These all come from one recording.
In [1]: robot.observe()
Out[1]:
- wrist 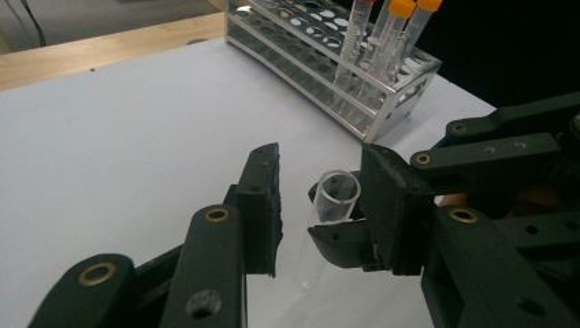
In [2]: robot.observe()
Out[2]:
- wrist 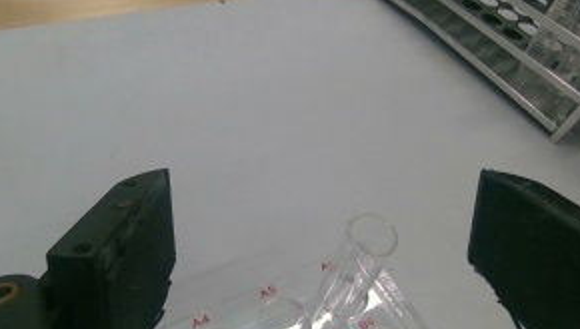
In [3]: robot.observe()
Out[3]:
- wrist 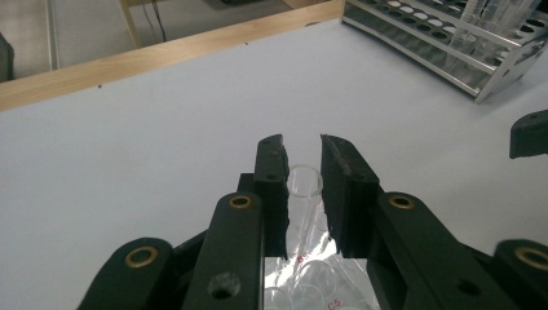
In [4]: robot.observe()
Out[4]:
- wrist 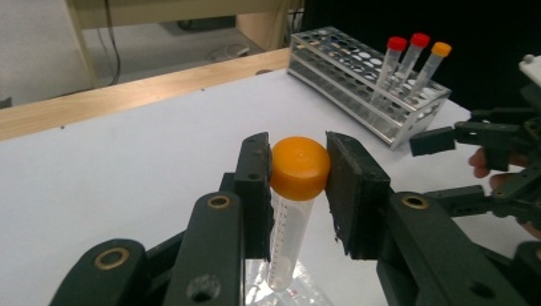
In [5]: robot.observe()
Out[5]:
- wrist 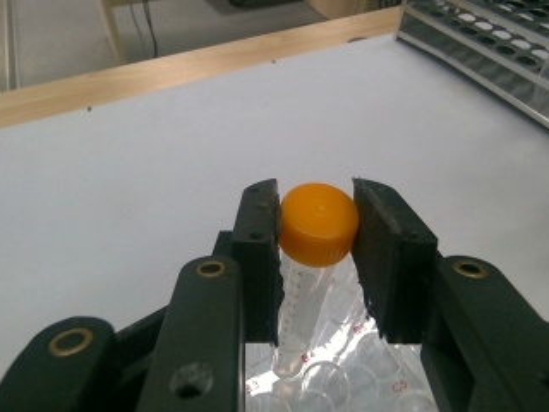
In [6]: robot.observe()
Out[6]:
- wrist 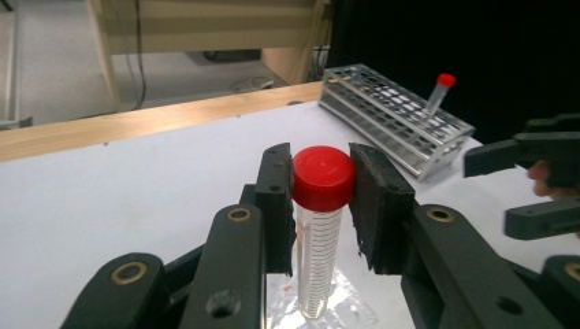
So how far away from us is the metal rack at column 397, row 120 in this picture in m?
0.480

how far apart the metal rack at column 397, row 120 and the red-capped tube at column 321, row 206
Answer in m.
0.426

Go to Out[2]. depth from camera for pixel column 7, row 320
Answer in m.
0.055

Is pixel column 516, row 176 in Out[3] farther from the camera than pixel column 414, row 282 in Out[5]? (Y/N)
Y.

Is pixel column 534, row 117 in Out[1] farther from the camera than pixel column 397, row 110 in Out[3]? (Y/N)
N.

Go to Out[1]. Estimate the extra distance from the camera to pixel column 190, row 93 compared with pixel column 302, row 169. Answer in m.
0.043

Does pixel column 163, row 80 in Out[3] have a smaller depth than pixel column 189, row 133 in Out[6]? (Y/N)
Y.

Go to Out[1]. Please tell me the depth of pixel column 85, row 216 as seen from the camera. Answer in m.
0.215

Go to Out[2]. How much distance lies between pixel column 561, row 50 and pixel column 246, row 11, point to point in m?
0.258

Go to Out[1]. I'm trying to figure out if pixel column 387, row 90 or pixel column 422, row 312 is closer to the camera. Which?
pixel column 422, row 312

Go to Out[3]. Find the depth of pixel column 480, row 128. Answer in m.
0.299

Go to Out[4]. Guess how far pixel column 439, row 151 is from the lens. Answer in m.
0.291

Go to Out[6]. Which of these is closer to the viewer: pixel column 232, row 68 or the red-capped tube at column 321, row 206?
red-capped tube at column 321, row 206

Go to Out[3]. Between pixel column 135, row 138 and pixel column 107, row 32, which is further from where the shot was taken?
pixel column 107, row 32

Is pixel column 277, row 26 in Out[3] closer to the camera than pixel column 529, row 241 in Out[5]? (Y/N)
N.

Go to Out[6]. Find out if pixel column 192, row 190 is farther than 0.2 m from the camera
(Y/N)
Y.

